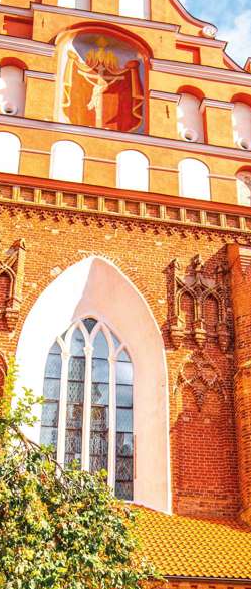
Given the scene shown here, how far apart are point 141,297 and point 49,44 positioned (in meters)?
6.30

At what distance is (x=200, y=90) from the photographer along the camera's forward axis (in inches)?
678

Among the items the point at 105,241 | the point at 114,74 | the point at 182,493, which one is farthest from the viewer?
the point at 114,74

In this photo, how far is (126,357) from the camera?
13.8 m

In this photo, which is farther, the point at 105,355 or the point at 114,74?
the point at 114,74

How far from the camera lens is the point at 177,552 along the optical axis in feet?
33.8

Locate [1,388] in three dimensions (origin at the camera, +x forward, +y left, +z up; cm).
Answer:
(1223, 193, -146)

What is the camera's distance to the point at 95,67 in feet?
57.2

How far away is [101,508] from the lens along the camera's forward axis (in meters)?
6.71

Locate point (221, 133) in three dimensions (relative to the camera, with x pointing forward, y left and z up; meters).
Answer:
(16.66, -1.97, 3.29)

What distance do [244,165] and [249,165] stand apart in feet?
0.34

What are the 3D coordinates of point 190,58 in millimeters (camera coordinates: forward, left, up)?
(17948, -1422, 5140)

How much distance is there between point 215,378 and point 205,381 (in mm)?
189

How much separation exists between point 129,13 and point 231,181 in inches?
200

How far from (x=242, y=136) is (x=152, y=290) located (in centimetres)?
494

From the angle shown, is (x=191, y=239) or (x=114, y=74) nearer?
(x=191, y=239)

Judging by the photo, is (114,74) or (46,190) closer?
(46,190)

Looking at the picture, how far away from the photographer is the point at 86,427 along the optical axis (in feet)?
42.2

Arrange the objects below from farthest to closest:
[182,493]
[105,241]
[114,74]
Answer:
[114,74]
[105,241]
[182,493]

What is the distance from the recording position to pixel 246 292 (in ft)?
45.2

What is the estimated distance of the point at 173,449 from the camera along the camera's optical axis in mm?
12390

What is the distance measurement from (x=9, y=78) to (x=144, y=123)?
2881mm

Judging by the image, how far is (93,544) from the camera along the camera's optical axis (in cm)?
655
